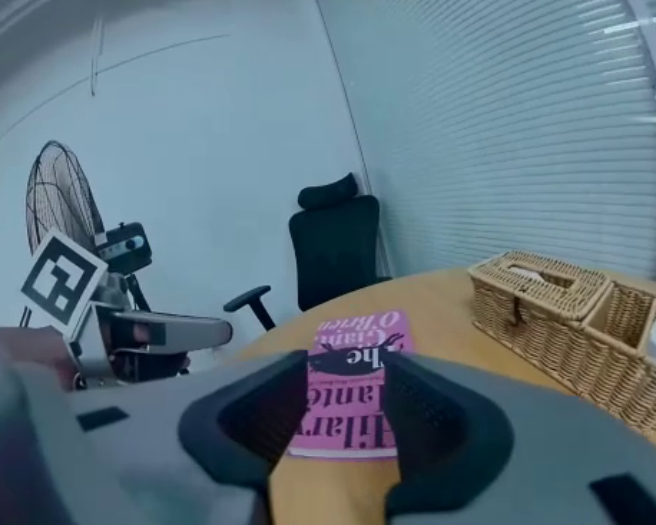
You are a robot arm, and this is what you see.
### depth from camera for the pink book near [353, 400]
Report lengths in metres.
0.233 m

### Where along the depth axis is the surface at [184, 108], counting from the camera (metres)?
0.869 m

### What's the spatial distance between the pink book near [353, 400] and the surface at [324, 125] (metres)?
1.204 m

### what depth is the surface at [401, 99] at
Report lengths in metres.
0.602 m

